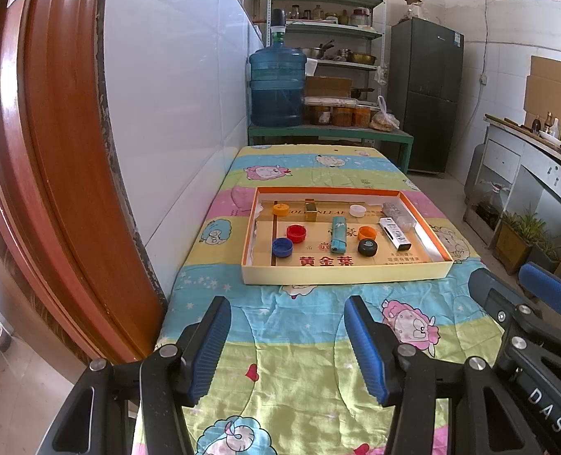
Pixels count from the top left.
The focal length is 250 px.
real distance the shallow tray at (345,271) to the blue cap at (281,247) = 10.6 cm
spatial distance the point at (388,397) to the gold block at (311,210) = 38.0 cm
lens-to-yellow cap at (280,209) distance = 45.2 cm
lens-to-white cap at (357,210) distance = 45.3 cm
distant one of the orange cap at (366,232), the cartoon bedsheet at (292,359) = The orange cap
depth reading for the red cap at (296,232) = 40.0 cm
greater camera distance (the gold block at (311,210), the shallow tray at (345,271)) = The gold block
